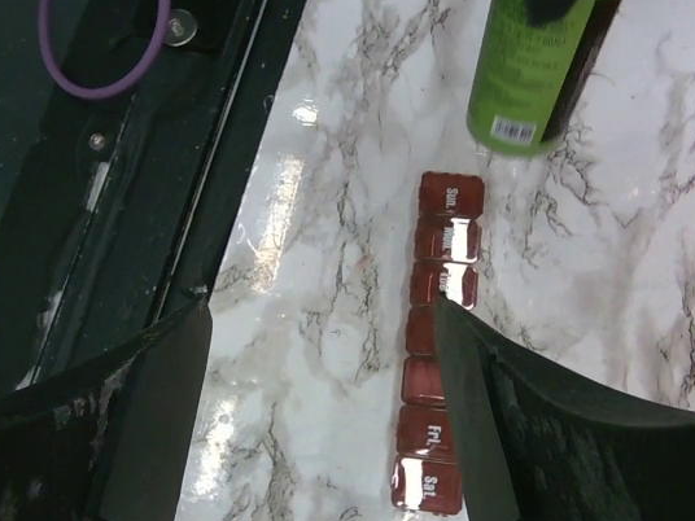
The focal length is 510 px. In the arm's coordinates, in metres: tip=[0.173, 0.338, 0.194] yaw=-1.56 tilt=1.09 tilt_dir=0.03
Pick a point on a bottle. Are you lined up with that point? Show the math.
Bottle: pixel (534, 69)
Going straight down, the gripper lands at: (340, 341)
Offset right in the image ~ 0.087 m
Offset up in the image ~ 0.106 m
Image right, in the arm's axes = (cos(yaw), sin(yaw)) = (cos(-1.56), sin(-1.56)) = (0.011, -1.000)
Image up, in the arm's axes = (-sin(yaw), cos(yaw)) = (1.000, 0.011)
Move = offset right * image right + offset up * image up = 0.087 * (0.011, -1.000) + 0.106 * (1.000, 0.011) = (0.107, -0.086) m
New position = tip + move = (0.173, 0.338) + (0.107, -0.086) = (0.280, 0.252) m
Distance to move = sqrt(0.107**2 + (-0.086)**2) = 0.137 m
Lined up (within 0.02 m)? 0.137 >= 0.02, so no
